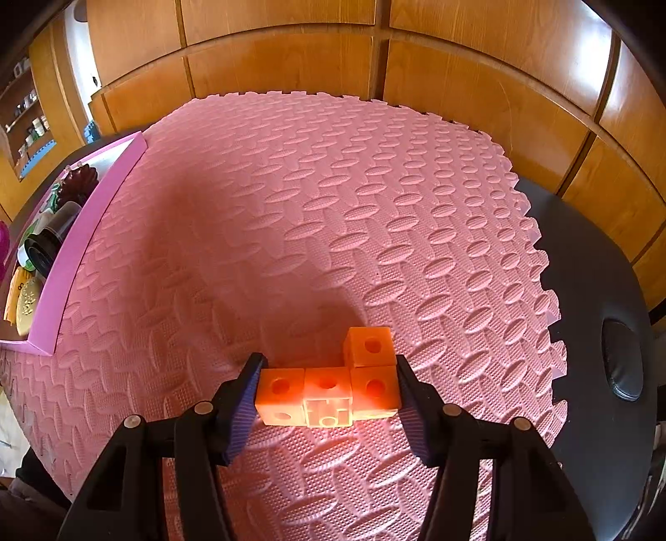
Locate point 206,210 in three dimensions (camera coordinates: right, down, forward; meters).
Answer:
(-0.097, -0.065, 0.183)

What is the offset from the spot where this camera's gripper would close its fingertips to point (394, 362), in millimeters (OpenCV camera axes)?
(28, -5, -24)

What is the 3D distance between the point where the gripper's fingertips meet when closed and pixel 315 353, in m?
0.008

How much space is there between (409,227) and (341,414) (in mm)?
139

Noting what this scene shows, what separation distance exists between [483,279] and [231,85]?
524 mm

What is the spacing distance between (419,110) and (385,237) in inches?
12.50

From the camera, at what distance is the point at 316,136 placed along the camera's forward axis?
0.245 m

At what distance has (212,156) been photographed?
0.744 ft

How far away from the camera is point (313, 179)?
20.3 cm

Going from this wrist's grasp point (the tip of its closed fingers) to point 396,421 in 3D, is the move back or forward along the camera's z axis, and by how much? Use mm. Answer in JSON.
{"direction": "back", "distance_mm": 18}

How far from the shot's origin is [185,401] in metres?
0.111

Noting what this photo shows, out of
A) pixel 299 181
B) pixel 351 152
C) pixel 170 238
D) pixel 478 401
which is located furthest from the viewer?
pixel 351 152

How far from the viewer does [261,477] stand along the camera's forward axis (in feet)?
0.312

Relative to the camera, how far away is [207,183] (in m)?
0.202

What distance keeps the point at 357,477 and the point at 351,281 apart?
0.108 meters

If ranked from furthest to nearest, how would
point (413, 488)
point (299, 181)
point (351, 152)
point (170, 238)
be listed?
point (351, 152), point (299, 181), point (170, 238), point (413, 488)

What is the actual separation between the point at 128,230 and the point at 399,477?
0.268m

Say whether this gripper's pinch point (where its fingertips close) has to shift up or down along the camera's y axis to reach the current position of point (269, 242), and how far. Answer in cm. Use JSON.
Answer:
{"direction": "up", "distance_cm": 6.9}

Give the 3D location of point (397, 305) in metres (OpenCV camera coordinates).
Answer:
(0.040, 0.009, 0.145)

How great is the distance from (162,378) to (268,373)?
0.228 ft

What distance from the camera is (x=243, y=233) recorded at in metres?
0.171

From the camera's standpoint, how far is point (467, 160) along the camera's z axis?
24.3 centimetres

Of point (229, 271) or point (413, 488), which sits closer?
point (413, 488)

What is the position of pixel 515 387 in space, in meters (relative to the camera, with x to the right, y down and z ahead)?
(0.114, 0.059, 0.117)

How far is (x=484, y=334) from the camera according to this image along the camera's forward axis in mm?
136

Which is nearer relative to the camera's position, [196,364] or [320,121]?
[196,364]

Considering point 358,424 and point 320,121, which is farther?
point 320,121
